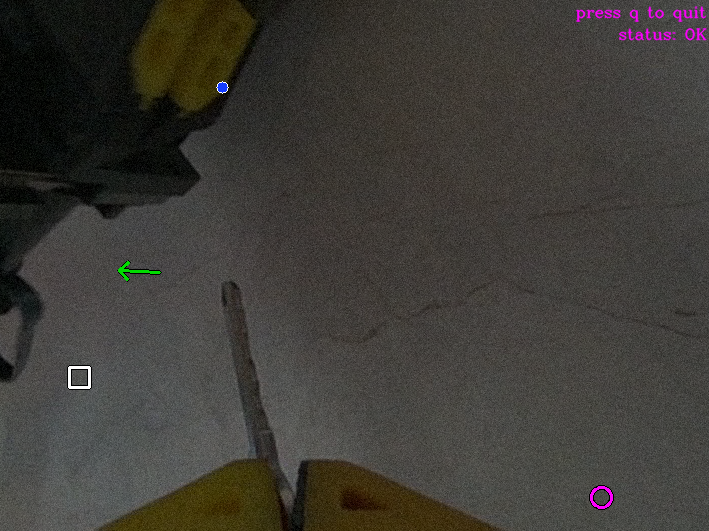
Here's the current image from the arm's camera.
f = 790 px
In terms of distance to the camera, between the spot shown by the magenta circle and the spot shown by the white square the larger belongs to the spot shown by the white square.
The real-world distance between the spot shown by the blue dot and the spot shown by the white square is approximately 0.214 m.
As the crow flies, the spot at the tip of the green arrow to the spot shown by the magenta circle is 0.228 m.
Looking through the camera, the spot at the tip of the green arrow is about 0.334 m away.
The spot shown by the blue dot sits 0.214 m from the camera.
